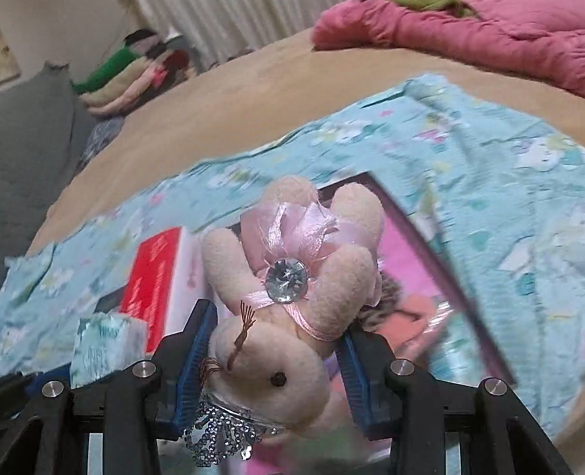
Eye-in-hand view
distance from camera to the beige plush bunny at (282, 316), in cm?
10.2 cm
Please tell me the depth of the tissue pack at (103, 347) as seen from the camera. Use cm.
15.9 cm
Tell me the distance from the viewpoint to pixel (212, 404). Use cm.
10.1 cm
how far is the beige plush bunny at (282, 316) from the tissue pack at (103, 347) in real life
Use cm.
12.9 cm
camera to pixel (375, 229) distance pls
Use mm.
116 mm
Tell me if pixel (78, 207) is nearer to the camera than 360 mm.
no
